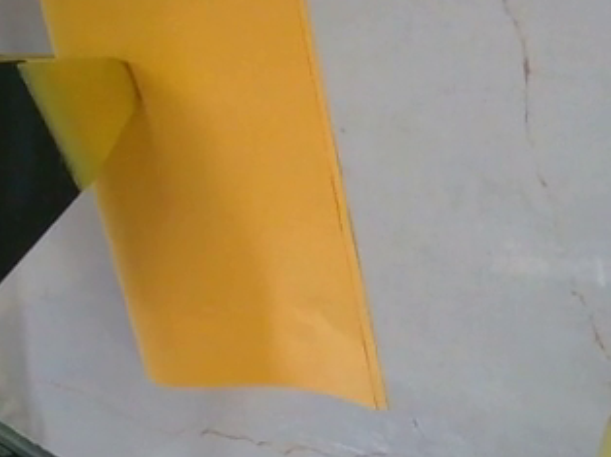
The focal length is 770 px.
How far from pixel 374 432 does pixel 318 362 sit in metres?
0.025

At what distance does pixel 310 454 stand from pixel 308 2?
0.472 ft

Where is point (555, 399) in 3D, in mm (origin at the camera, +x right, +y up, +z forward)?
(55, -37, 173)

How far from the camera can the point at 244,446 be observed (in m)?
0.276

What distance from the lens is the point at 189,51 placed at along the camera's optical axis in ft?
0.699

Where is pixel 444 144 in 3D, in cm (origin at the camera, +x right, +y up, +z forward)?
(3.0, 1.8, 16.6)

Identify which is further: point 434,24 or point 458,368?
point 458,368

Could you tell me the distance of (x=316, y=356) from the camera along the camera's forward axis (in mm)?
226

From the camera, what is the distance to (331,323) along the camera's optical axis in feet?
0.707

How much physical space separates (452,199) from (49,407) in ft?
0.998

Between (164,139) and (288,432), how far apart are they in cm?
10.3

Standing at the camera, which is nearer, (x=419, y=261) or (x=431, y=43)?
(x=431, y=43)

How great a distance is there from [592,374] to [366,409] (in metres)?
0.074

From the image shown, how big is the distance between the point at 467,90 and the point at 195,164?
0.330ft

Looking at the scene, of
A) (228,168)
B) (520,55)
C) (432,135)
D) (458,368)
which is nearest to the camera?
(520,55)

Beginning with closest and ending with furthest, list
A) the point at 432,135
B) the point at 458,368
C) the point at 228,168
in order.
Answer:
the point at 432,135
the point at 458,368
the point at 228,168

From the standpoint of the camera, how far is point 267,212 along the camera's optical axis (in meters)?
0.216

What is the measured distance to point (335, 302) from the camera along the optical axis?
8.30 inches

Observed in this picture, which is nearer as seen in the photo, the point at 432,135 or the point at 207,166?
the point at 432,135

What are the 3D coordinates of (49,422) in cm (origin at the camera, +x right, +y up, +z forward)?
(-13.8, -10.4, 41.3)

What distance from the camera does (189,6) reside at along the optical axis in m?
0.206

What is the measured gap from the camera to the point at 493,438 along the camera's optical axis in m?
0.190

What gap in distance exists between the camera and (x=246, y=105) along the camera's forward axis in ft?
0.674
